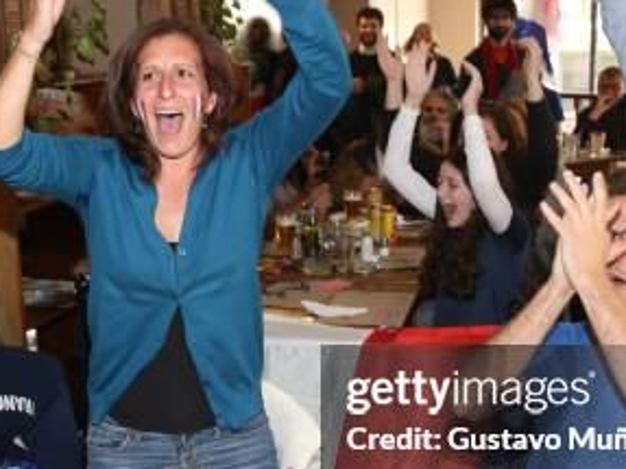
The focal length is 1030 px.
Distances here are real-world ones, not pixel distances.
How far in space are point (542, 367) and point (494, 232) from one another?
1.41 meters

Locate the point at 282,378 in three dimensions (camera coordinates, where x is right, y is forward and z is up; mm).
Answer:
(-92, 3068, -429)

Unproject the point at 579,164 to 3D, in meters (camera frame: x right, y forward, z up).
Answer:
(1.96, 7.93, 0.51)

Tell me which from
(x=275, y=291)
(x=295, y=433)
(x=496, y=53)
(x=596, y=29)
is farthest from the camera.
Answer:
(x=596, y=29)

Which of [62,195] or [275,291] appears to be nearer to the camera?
[62,195]

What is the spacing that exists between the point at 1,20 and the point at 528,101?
9.18ft

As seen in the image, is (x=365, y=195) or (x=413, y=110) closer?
(x=413, y=110)

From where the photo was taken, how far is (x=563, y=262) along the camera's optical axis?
1.92m

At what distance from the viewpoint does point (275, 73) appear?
8209 mm

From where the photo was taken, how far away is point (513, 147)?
4.47 metres

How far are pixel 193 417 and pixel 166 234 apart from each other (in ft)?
1.28

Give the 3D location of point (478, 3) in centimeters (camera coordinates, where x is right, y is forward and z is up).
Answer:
(267, 1730, 376)

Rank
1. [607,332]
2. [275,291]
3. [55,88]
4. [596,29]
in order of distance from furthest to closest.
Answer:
1. [596,29]
2. [55,88]
3. [275,291]
4. [607,332]

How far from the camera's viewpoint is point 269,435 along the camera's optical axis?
2252 millimetres

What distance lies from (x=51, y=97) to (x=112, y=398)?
3.29 meters

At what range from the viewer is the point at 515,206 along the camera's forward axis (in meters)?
3.77

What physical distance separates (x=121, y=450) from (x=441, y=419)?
2.75 feet

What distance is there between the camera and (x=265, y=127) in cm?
223

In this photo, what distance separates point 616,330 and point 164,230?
2.96 ft

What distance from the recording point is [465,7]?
57.4ft

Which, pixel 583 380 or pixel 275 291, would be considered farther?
pixel 275 291

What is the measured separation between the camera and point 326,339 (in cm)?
327

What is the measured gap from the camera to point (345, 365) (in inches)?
118
